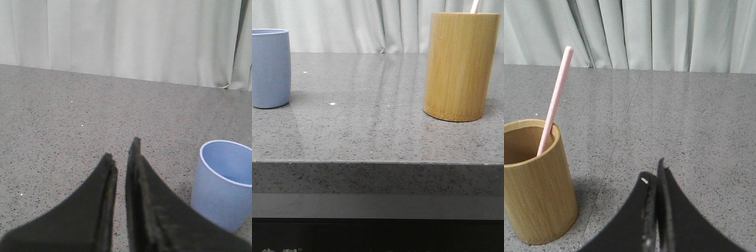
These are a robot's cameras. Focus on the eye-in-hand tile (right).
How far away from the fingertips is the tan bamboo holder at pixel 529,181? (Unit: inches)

approx. 7.6 in

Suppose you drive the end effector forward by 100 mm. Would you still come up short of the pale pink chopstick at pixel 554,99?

yes

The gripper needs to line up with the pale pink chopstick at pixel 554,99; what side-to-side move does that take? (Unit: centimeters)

10.9 cm to the left

